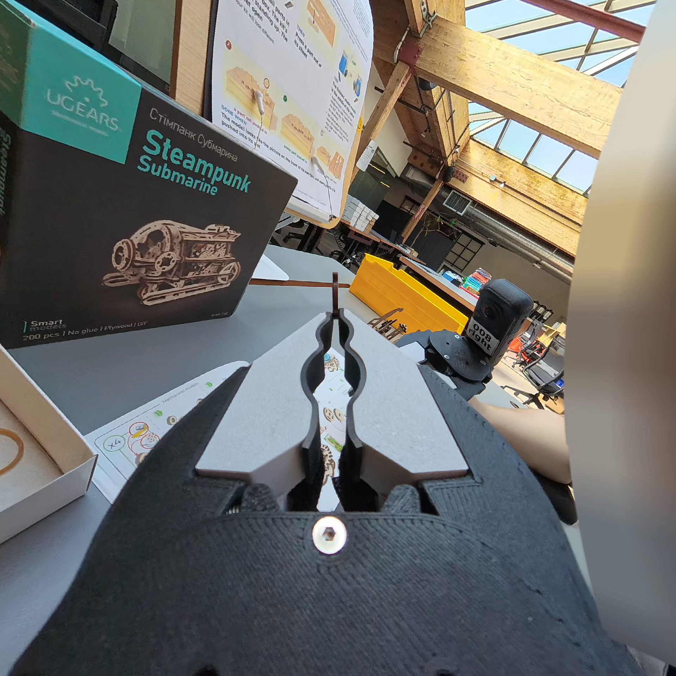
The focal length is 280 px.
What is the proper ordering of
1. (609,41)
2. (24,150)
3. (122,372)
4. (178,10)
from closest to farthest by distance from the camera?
(24,150), (122,372), (178,10), (609,41)

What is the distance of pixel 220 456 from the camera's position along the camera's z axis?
68mm

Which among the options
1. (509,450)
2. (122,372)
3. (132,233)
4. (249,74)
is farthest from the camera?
(249,74)

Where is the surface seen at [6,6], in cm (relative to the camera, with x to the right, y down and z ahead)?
(-12.9, -12.8, 11.0)

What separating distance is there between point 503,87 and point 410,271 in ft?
11.194

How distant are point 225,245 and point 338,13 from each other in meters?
0.382

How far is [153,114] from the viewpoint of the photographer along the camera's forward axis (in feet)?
0.505

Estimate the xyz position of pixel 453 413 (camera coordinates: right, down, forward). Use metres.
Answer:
(0.032, 0.021, 0.078)

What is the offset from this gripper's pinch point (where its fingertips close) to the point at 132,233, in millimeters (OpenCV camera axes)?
(-135, -54, 34)

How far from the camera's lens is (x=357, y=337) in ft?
0.361

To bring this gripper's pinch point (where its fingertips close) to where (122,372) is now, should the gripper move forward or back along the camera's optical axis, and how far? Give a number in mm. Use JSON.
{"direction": "forward", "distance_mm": 54}

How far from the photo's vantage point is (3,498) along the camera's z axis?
0.126m

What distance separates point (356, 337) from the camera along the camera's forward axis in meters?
0.110

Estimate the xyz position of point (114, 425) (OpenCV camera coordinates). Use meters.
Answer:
(-0.135, 0.053, 0.171)

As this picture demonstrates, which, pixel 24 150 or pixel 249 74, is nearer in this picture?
pixel 24 150

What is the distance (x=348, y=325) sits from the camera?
4.65 inches

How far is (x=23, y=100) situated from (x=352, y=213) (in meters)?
3.491

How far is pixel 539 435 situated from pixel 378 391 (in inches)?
16.71

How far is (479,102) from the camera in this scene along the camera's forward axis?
3.852 m

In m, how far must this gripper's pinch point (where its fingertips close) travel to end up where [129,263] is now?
0.157

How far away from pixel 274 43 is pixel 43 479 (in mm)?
440

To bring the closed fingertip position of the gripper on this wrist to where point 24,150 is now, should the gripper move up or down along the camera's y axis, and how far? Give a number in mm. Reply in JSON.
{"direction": "up", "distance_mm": 69}

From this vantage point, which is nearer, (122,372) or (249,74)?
(122,372)

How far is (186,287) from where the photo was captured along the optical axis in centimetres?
25.5

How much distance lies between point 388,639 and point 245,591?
0.072 ft

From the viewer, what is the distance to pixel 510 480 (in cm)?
6.2
